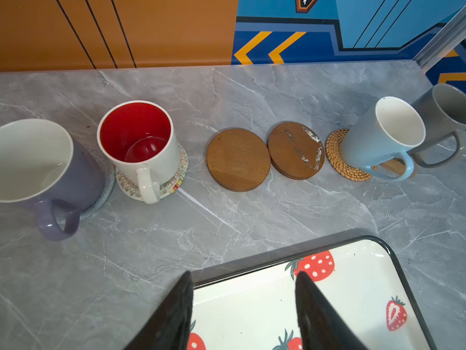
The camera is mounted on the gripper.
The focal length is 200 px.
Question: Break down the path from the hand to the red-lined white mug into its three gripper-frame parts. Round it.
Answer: Move the gripper 16cm to the left, 0cm up and 22cm forward.

